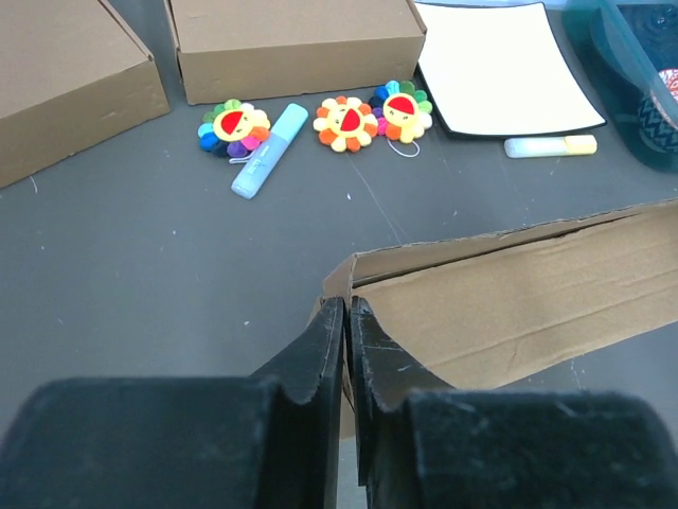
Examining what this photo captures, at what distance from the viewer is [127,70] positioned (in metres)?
0.357

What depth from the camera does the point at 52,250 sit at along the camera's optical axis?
345 millimetres

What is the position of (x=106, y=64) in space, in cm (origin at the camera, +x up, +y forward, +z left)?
(16.6, 35.5, 20.6)

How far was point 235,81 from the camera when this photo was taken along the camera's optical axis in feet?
1.368

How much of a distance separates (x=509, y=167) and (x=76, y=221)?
17.41 inches

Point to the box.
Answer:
(509, 308)

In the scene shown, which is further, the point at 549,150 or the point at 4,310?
the point at 549,150

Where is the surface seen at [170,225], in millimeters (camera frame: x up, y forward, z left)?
(27, 372, 157)

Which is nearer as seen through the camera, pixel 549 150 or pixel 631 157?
pixel 549 150

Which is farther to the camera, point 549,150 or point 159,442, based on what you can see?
point 549,150

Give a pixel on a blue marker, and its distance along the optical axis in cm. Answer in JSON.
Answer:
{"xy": [267, 152], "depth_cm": 40.2}

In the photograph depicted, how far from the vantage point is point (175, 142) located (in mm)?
407

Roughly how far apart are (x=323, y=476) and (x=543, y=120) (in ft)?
1.706

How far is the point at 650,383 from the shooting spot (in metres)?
0.392

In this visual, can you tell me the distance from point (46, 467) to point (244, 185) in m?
0.373

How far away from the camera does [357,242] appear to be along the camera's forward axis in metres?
0.399

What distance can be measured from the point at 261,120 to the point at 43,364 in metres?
0.280

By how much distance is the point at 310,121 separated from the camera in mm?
445

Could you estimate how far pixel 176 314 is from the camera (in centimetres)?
34.2
